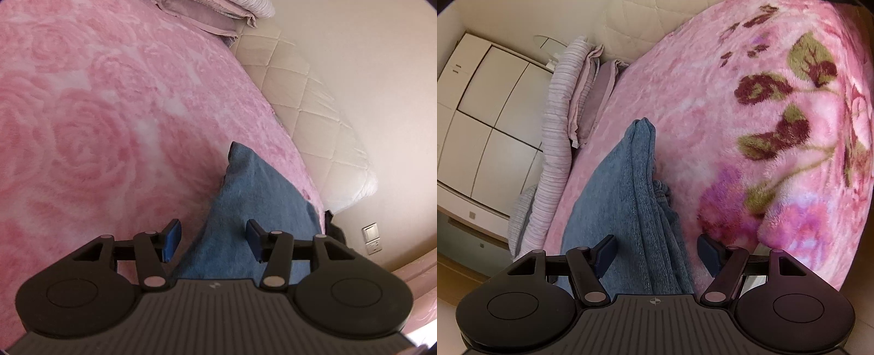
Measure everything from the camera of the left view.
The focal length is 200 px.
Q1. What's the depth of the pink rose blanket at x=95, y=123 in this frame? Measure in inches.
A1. The camera is 6.7 inches from the pink rose blanket at x=95, y=123.

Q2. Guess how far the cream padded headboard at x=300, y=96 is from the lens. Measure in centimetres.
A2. Close to 69.1 centimetres.

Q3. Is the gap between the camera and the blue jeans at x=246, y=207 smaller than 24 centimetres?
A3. Yes.

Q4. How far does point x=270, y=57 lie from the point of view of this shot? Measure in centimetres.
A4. The camera is 71.7 centimetres from point x=270, y=57.

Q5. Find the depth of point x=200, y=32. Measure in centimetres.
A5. Depth: 56.3 centimetres.

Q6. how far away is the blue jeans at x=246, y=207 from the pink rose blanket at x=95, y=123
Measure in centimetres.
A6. About 16.7 centimetres.

